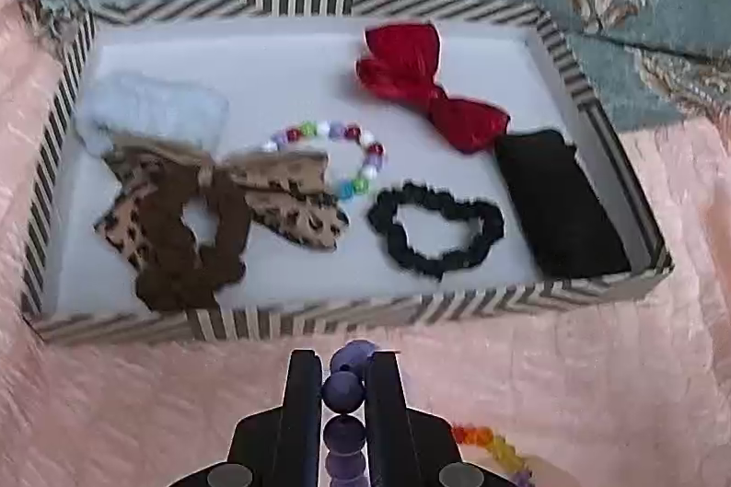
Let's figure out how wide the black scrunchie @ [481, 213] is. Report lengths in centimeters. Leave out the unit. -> 6.8
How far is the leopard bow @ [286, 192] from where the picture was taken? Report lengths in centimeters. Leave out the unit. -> 28.8
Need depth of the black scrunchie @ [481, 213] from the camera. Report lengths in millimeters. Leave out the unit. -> 300
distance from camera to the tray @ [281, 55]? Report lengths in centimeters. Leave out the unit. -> 37.1
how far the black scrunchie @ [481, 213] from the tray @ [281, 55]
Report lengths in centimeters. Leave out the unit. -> 17.5
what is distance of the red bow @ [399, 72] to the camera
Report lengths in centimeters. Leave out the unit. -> 33.9
